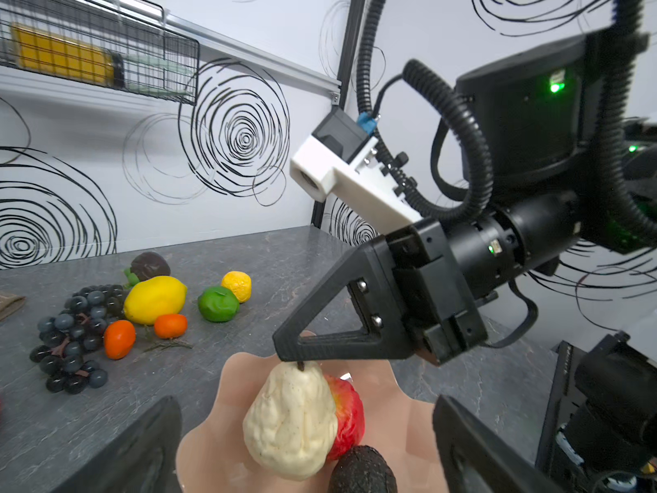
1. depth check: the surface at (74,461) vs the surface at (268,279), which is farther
surface at (268,279)
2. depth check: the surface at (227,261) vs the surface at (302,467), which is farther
surface at (227,261)
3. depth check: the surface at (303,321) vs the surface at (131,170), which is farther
surface at (131,170)
